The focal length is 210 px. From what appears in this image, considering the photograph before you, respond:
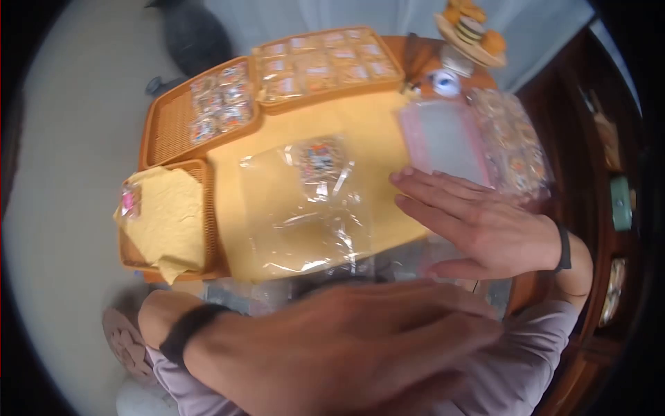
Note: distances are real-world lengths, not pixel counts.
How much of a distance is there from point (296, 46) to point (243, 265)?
547mm

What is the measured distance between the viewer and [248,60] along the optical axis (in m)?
0.434

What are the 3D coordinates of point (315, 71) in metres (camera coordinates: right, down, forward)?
(-0.027, -0.300, 0.426)

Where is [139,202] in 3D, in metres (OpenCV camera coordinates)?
(-0.504, 0.002, 0.404)

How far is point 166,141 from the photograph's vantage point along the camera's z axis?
436mm

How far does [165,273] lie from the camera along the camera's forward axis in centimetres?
33.5

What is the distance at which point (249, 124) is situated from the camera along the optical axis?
413mm

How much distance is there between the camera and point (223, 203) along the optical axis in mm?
412

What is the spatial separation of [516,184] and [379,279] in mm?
415

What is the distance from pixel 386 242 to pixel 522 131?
1.453ft

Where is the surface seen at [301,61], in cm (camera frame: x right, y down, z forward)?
(-6.4, -34.2, 43.9)

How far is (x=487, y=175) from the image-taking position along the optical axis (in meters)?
0.393

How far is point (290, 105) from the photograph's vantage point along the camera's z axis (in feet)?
1.375

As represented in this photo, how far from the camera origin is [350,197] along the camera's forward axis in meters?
0.407

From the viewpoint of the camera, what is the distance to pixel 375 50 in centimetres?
43.7
